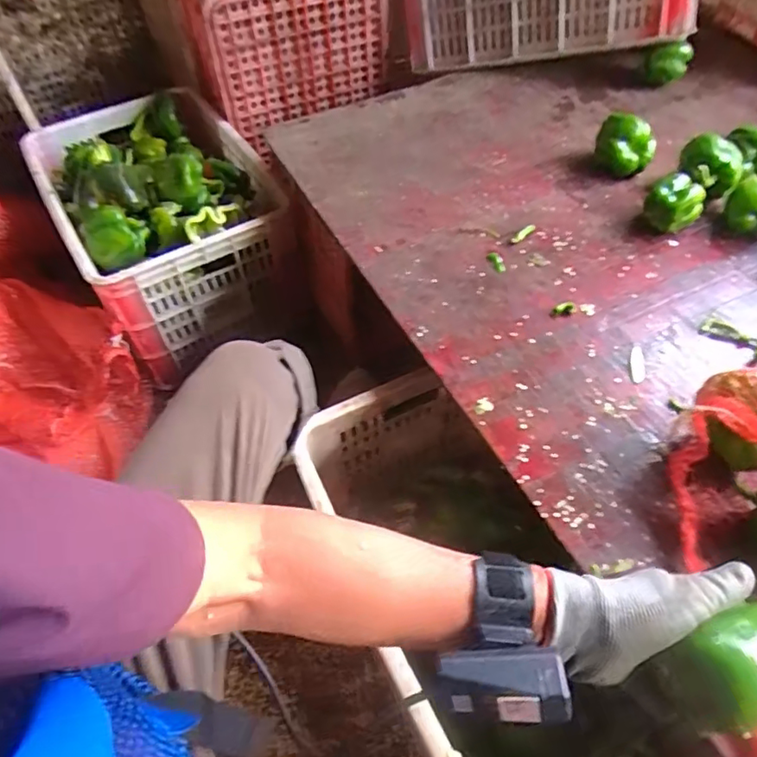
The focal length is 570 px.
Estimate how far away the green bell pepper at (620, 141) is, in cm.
85.9
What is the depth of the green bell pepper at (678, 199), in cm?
78.8
